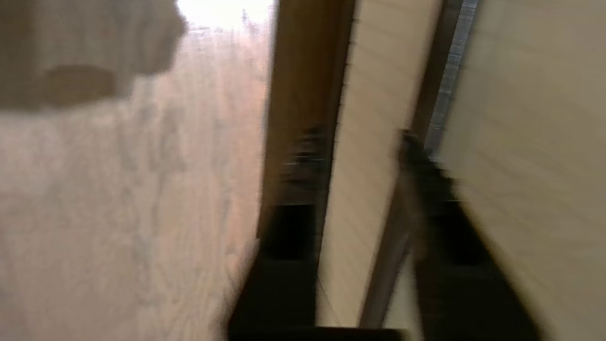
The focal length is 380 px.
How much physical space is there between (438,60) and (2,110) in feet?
1.389

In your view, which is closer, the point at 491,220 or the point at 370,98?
the point at 491,220

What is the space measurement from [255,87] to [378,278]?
0.932ft

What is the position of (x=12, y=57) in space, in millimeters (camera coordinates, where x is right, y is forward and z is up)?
(-281, 381, 110)

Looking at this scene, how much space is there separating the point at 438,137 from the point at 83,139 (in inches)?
15.25

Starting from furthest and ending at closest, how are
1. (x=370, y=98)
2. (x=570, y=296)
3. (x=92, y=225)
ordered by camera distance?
(x=92, y=225) → (x=370, y=98) → (x=570, y=296)

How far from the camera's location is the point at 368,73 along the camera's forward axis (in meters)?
0.342

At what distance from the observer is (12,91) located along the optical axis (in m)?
0.395

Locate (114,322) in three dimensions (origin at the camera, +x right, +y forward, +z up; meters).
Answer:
(-0.278, 0.583, -0.225)

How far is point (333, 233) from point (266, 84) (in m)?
0.202

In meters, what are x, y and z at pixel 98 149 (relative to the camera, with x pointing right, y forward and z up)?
(-0.234, 0.452, 0.025)

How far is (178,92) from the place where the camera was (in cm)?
45.0

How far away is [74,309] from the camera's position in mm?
546

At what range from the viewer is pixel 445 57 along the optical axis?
22.5 cm

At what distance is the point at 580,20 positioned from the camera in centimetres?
15.2

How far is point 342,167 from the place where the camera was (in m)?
0.405

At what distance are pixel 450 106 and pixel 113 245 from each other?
466 mm

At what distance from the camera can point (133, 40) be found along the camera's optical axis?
40.9 centimetres

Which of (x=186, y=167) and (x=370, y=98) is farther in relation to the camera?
(x=186, y=167)

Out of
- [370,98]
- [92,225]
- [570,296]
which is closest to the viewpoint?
[570,296]

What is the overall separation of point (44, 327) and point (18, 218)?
0.184 metres

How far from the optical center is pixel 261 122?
1.654ft
